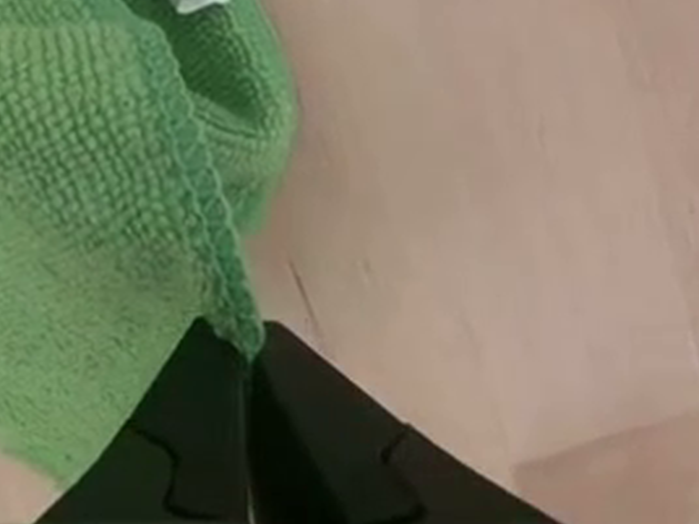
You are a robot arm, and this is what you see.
Determine whether point [640, 48] is located at a distance greater than 14cm from the camera. Yes.
Tell me if point [269, 434] is beyond 4cm from the camera. Yes.
Hey, which is nearer the camera, point [212, 507] or point [530, 345]? That's point [212, 507].
How far away from the viewer does point [648, 348] sit? Close to 20.8cm.
How do point [689, 475] and point [661, 1] compare, which is closer to the camera? Pretty sure it's point [661, 1].
How far would I have to move to get from point [640, 48] to point [661, 1] in a straight line? About 1.0cm, straight-line.
